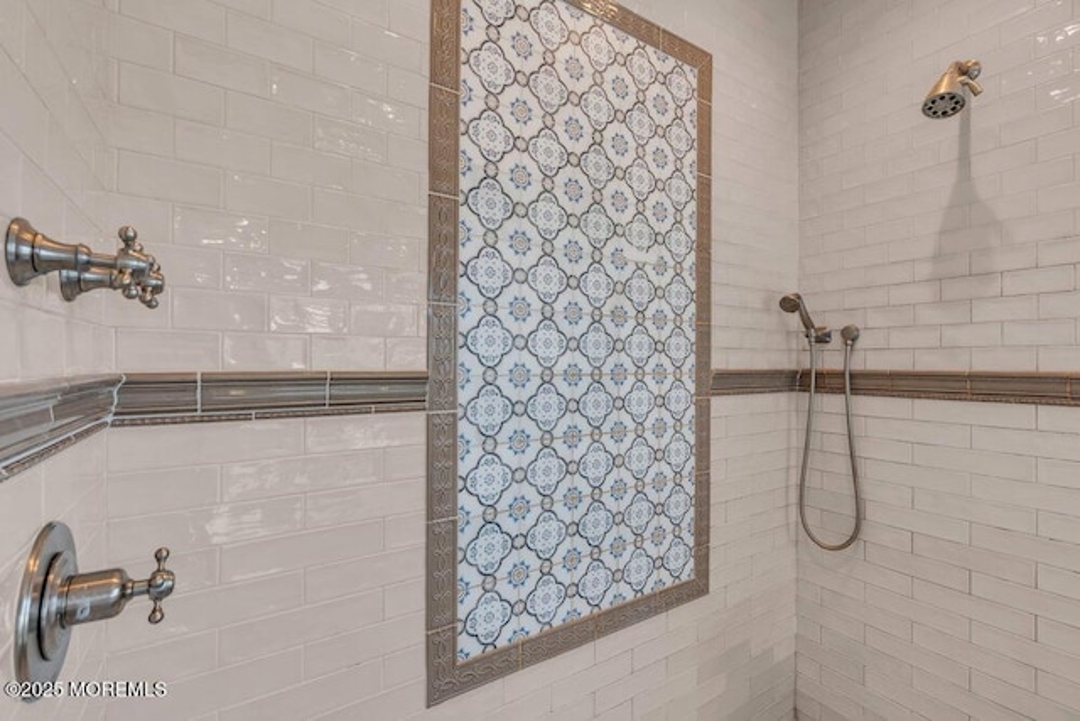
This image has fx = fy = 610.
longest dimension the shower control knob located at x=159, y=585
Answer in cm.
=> 7.7 cm
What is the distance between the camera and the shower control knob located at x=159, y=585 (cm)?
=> 63.1 cm
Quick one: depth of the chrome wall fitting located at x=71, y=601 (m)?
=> 0.575 m
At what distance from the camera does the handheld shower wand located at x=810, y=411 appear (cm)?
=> 165.1 cm
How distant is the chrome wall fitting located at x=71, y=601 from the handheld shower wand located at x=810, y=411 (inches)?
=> 62.7 in
